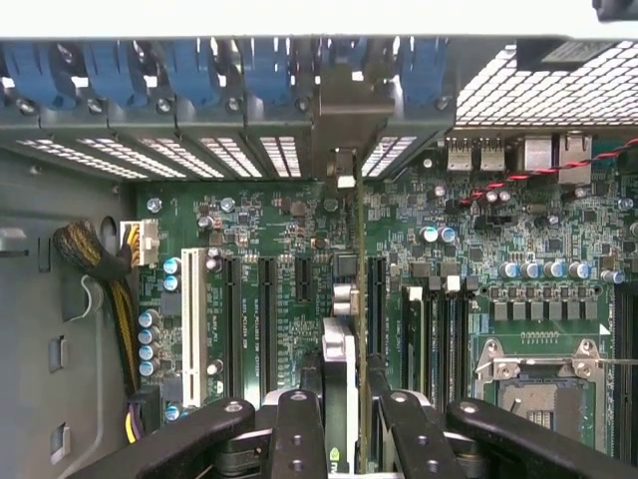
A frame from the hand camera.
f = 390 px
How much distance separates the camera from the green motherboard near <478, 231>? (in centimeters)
It's roughly 22.5 cm from the lens.

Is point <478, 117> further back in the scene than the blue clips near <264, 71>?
Yes

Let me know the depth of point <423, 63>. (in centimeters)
Roughly 10.0 cm.

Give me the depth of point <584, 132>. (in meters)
Roughly 0.194 m.

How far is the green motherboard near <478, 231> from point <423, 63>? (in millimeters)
About 146 mm.

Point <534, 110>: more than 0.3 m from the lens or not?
No

